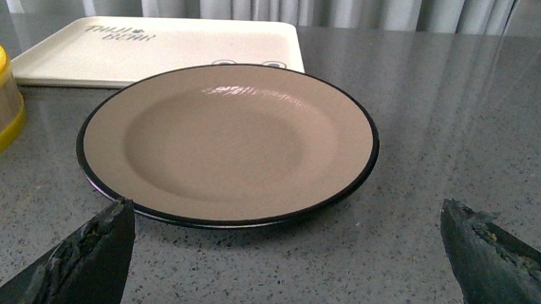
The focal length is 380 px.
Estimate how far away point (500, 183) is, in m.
0.312
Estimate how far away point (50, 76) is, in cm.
45.7
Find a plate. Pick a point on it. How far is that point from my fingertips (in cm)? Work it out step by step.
Where the fingertips would meet: at (278, 210), depth ≈ 10.0 cm
Plate: at (212, 146), depth ≈ 32.4 cm
Forward = object depth - fingertip depth = 32.4 - 10.0 = 22.4 cm
Right of the fingertips ≈ -3.9 cm
Down from the fingertips ≈ -0.4 cm
Distance = √(forward² + right² + down²) = √(22.4² + (-3.9)² + (-0.4)²) = 22.7 cm
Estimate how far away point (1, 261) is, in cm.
23.8
